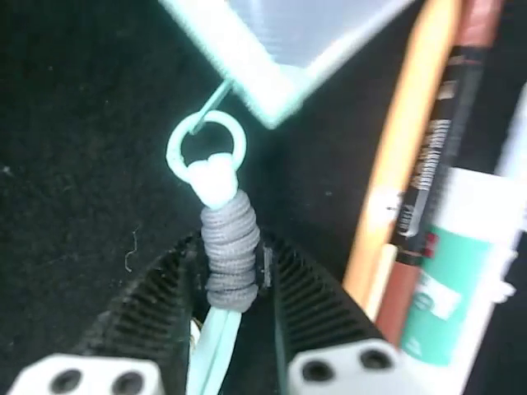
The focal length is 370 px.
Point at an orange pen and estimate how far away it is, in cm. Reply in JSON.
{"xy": [403, 164], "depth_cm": 12.7}
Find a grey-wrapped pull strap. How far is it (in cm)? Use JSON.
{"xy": [231, 239], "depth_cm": 12.0}
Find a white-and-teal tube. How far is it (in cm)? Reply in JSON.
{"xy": [449, 271], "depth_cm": 12.7}
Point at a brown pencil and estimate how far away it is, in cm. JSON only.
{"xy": [452, 116], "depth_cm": 12.6}
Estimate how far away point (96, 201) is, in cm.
12.9
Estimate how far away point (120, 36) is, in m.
0.120
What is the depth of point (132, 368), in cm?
7.3
